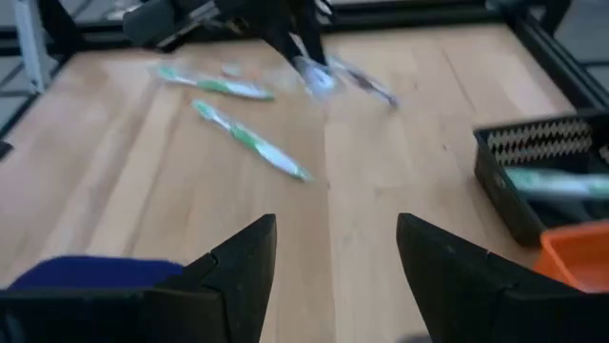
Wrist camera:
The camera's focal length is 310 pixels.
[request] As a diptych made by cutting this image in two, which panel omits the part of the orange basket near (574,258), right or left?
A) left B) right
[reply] A) left
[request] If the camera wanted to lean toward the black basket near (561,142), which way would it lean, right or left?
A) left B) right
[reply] B) right
